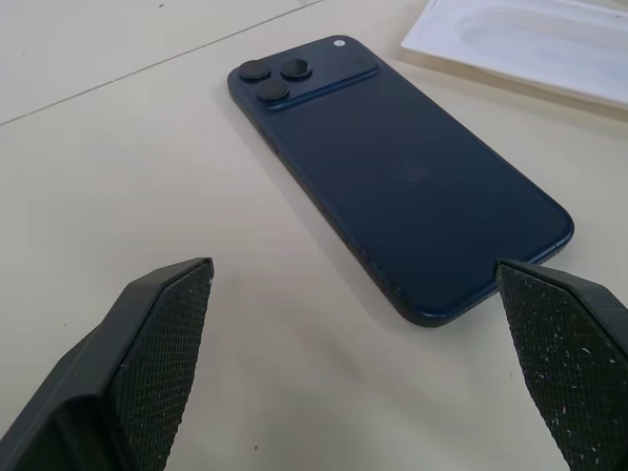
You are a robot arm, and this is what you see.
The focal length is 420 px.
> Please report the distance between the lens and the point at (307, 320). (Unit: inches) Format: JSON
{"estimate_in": 5.3}
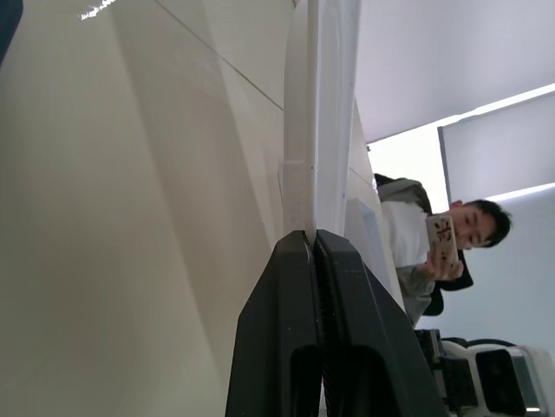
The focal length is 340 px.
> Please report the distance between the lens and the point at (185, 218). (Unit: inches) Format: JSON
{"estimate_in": 7.0}
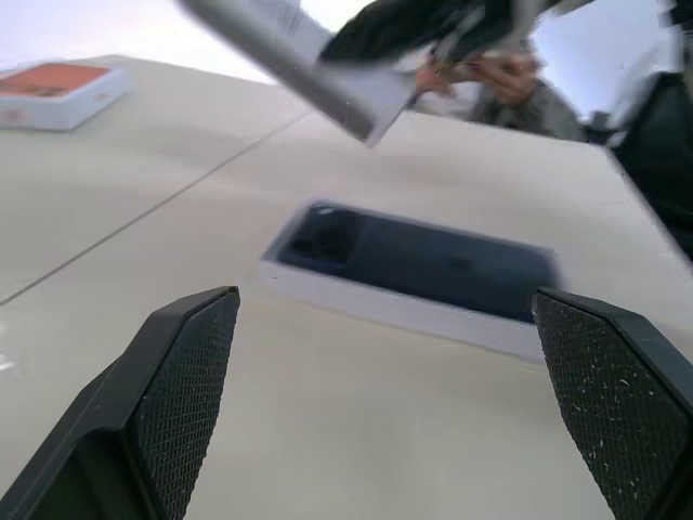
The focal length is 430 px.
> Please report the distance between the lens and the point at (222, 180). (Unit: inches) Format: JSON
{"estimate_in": 14.6}
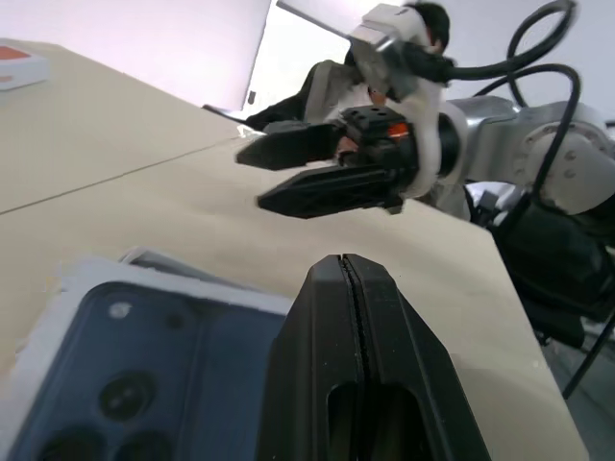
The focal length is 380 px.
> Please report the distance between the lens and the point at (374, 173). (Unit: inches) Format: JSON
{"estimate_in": 8.8}
